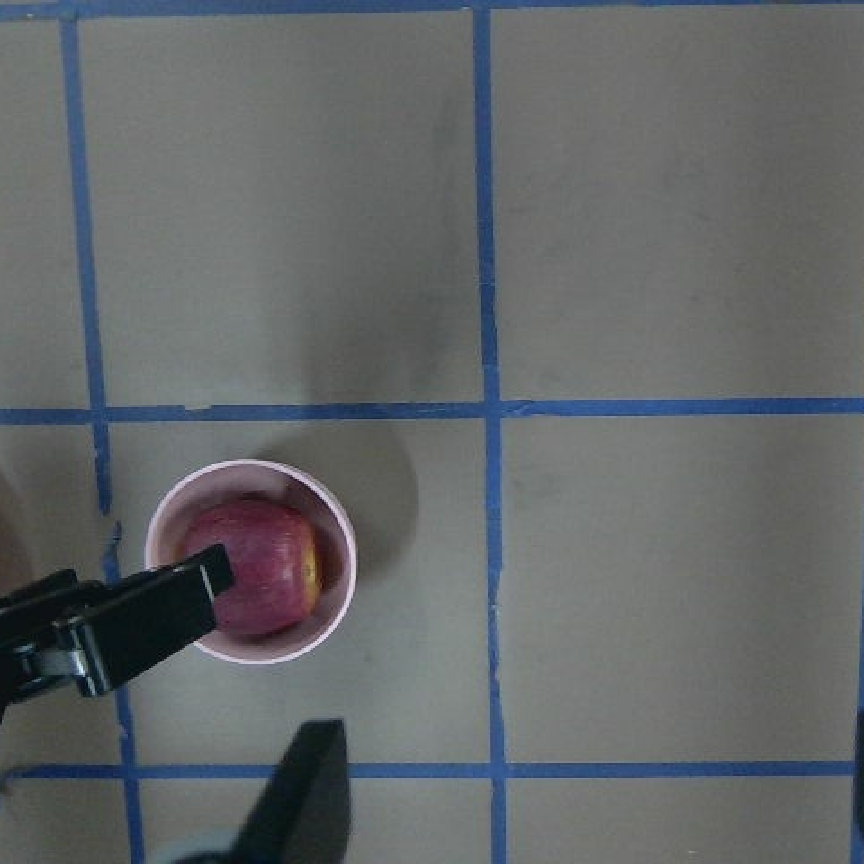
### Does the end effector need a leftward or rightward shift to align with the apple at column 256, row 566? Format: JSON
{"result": "left"}

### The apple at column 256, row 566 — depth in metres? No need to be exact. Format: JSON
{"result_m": 0.46}

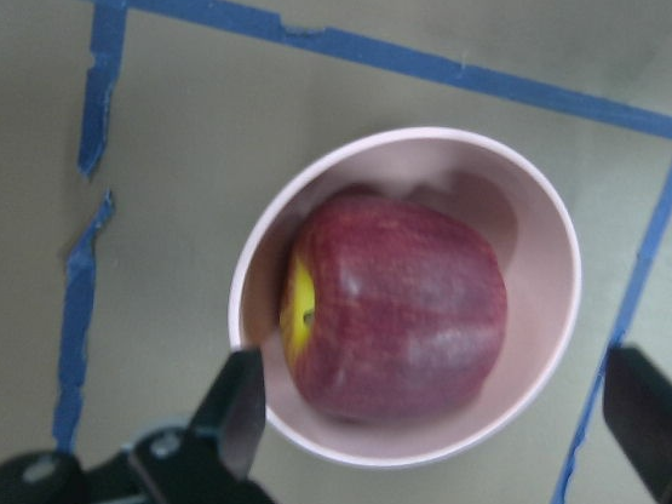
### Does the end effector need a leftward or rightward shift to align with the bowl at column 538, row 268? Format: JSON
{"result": "right"}

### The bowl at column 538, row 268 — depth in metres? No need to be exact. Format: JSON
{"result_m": 0.22}

